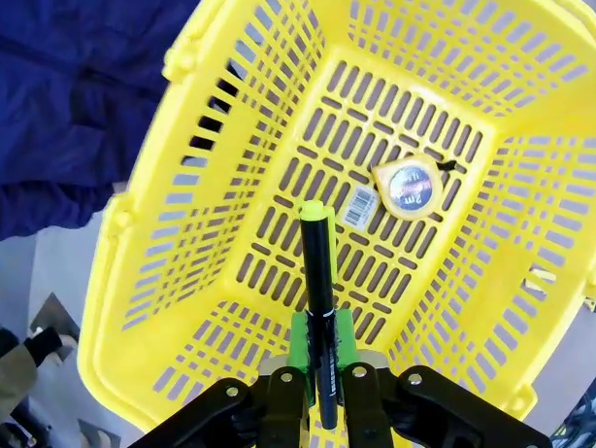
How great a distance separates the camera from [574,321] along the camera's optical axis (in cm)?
33.0

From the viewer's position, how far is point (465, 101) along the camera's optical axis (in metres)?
0.29

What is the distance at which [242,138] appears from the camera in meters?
0.24

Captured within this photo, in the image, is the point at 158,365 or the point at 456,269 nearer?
the point at 158,365

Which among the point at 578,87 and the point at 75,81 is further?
the point at 75,81

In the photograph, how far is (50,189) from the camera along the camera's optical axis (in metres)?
0.40

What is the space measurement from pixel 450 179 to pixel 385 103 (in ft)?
0.32

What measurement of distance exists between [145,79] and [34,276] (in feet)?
5.51

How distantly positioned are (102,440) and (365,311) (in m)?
2.07

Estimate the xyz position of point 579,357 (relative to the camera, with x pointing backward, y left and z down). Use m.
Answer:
(-0.335, -0.374, 0.175)

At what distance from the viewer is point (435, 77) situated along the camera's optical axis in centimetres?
28.0

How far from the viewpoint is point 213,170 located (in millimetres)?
226

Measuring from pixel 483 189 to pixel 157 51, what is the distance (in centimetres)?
37.4

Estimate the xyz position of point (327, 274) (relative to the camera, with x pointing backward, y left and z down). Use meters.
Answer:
(-0.133, -0.011, 0.019)

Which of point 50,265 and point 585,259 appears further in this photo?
point 50,265

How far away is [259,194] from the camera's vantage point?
0.34m

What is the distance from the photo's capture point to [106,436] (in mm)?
1549

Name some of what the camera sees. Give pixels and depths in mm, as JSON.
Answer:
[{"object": "small round yellow-and-black tape measure", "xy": [409, 185], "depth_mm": 304}, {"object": "bright yellow slotted plastic basket", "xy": [146, 234], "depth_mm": 187}]
